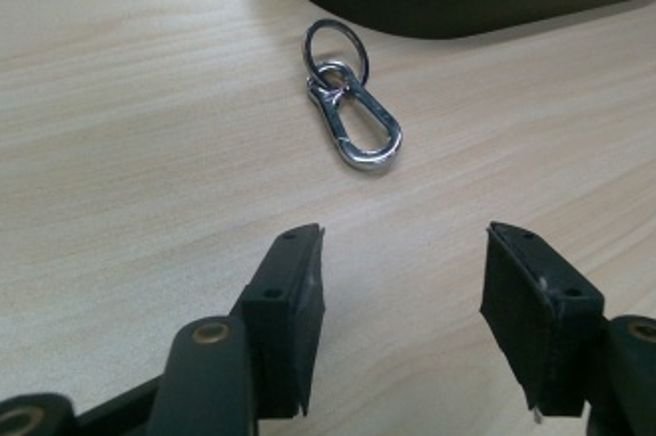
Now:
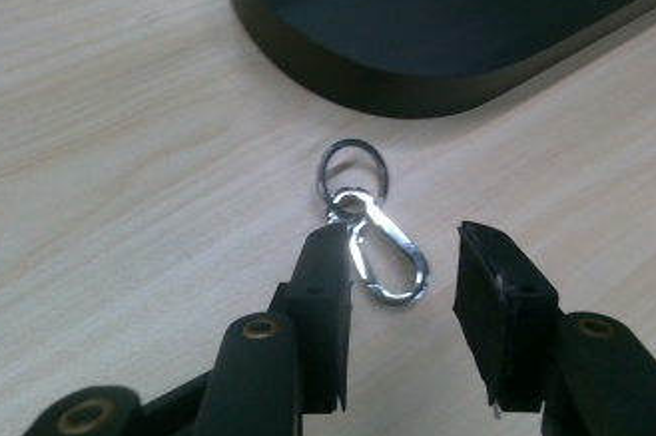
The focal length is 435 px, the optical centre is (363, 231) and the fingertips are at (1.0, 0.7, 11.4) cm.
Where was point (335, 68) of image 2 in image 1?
out of view
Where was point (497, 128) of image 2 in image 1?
[472, 57]
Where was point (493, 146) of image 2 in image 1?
[467, 69]
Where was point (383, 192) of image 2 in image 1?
[363, 77]
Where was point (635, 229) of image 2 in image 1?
[595, 157]
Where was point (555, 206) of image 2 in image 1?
[522, 124]
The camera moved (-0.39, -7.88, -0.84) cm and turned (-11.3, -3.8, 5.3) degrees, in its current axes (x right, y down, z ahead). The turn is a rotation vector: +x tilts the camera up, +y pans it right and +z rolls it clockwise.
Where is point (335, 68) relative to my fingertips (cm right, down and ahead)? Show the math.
In image 1: out of view, so can't triangulate
Depth ~ 15.5 cm
Right of the camera = (x - centre x) * depth / focal length = (335 - 363) * 15.5 / 435 = -1.0 cm
Down from the camera = (y - centre y) * depth / focal length = (68 - 231) * 15.5 / 435 = -5.8 cm
From the fingertips = (right, down, depth) - fingertips = (-1.0, -5.8, 15.5) - (1.0, 0.7, 11.4) = (-2.0, -6.5, 4.1) cm
Would closing now pinch that exact spot? no
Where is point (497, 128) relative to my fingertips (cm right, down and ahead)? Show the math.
In image 1: (472, 57)
Lens distortion: small
Corrected for the turn = (472, 57) rotated by (11.3, 3.8, -5.3) degrees = (494, -70)
Shift in y = -70 - 128 = -198 px
Pixels from centre = -70 - 231 = -301 px
Depth = (focal length * move down - pixels from centre * move ahead) / shift = (435 * (-7.88) - (-301) * (-0.84)) / (-198) = (-3427.8 - 252.84) / (-198) = -3680.64 / (-198) = 18.6 cm
Right of the camera = (x - centre x) * depth / focal length = (497 - 363) * 18.6 / 435 = 5.7 cm
Down from the camera = (y - centre y) * depth / focal length = (128 - 231) * 18.6 / 435 = -4.4 cm
From the fingertips = (right, down, depth) - fingertips = (5.7, -4.4, 18.6) - (1.0, 0.7, 11.4) = (4.7, -5.1, 7.2) cm
Would closing now pinch that exact spot? no
